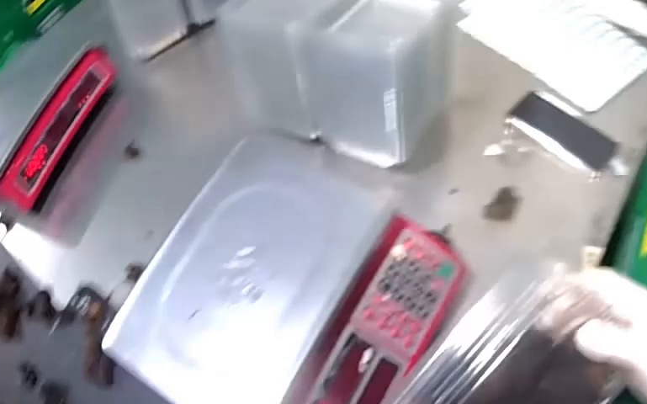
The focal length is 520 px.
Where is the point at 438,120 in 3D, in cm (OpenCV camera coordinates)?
(15.0, -11.0, 68.0)

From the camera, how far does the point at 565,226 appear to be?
59.7 centimetres

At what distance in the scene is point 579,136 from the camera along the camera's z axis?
2.176 feet

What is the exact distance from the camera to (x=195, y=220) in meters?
0.56

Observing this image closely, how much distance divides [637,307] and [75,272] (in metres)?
0.69

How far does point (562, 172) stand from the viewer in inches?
25.13

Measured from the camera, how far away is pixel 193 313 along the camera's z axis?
0.51 metres

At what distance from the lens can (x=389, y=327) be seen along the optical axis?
0.52m

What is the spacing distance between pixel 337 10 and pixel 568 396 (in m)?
0.48

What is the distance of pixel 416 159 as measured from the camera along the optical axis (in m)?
0.67

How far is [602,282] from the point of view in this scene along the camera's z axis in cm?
30.4

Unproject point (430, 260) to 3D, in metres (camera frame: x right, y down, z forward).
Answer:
(0.115, 0.063, 0.548)

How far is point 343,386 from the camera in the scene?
0.49m

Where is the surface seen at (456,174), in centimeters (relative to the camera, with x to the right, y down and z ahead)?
(17.2, -3.6, 65.8)
